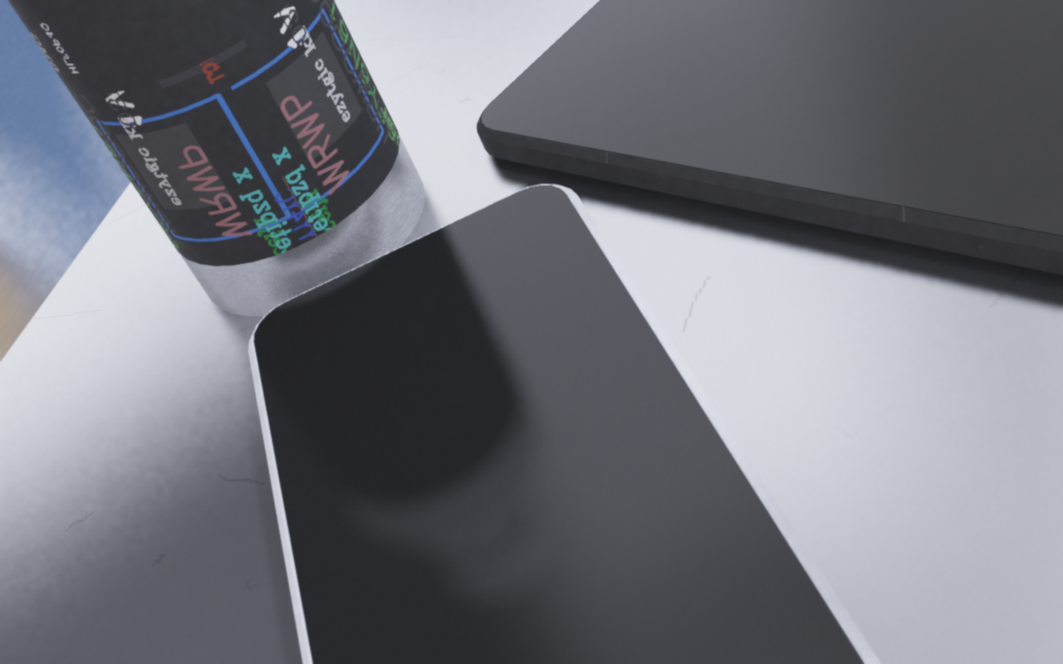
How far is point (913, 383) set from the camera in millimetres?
198

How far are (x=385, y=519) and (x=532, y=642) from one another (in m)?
0.039

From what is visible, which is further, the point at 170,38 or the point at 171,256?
the point at 171,256

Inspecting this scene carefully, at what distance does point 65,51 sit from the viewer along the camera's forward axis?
235 mm

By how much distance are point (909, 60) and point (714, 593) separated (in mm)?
128

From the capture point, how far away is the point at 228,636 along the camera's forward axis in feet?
0.684

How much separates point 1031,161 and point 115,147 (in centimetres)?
17.5

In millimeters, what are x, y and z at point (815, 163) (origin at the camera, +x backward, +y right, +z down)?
(-234, 53, -32)

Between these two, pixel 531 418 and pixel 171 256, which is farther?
pixel 171 256

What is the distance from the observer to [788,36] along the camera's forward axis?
0.270 meters

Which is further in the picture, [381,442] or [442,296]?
[442,296]

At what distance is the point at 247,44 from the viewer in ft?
0.776

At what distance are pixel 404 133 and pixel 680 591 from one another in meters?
0.172

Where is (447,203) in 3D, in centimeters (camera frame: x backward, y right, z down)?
(-28.3, -1.9, -2.9)

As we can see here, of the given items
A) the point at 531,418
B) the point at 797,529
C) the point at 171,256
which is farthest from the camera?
the point at 171,256

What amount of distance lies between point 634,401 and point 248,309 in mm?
107

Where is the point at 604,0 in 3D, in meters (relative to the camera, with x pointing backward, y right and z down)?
(-0.311, 0.018, -0.083)

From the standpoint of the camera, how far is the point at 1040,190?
0.208 meters

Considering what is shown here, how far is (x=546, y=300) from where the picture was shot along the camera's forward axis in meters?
0.232

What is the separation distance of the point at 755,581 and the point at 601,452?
37 millimetres

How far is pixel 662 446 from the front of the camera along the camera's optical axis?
0.195 m

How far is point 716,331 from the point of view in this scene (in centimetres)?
22.2

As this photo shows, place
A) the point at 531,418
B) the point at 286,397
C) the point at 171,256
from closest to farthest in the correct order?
1. the point at 531,418
2. the point at 286,397
3. the point at 171,256
